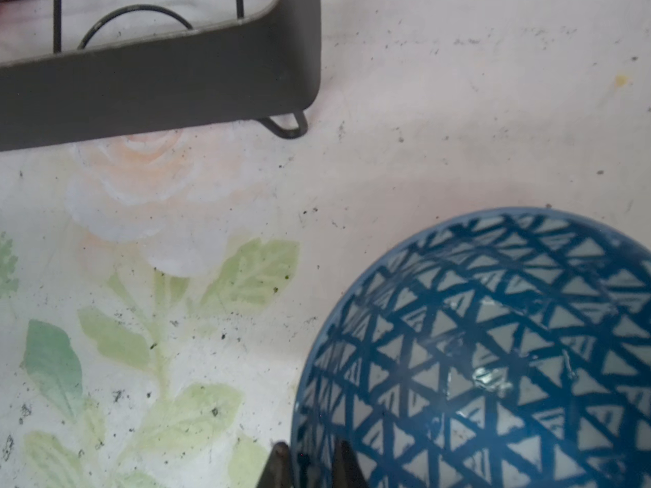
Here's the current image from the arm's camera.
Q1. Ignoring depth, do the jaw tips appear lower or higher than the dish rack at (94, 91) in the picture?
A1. In the picture, the jaw tips appear lower than the dish rack at (94, 91).

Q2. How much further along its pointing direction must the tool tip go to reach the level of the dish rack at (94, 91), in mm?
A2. 65mm ahead.

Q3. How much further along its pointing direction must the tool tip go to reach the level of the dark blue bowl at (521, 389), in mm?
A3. 32mm ahead.

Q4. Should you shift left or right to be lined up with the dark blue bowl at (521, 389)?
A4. Right.

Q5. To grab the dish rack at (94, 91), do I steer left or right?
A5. Going by the photo, left.

